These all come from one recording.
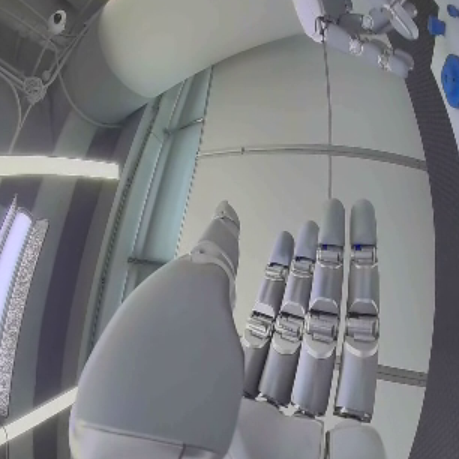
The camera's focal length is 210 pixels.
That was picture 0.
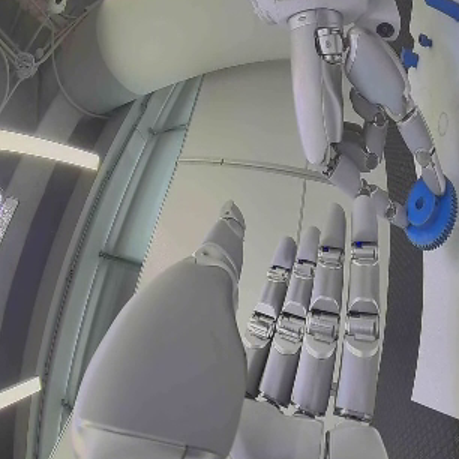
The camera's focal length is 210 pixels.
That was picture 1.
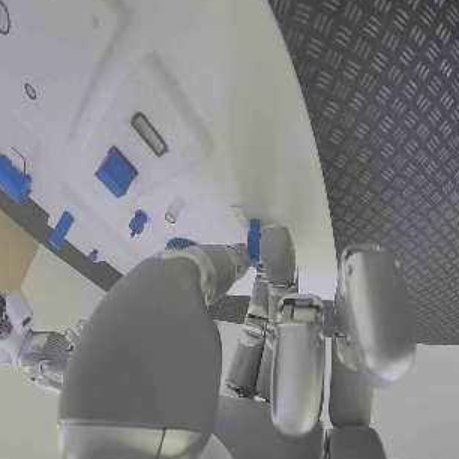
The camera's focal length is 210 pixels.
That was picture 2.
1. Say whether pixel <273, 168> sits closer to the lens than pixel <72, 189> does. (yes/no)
Yes
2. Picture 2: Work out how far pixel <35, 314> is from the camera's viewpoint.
0.9 m
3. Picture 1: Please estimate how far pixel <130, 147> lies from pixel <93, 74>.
0.7 m
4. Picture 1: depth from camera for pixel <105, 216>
1.6 m
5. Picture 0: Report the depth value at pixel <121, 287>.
1.6 m
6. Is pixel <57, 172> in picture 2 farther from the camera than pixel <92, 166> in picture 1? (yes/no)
No
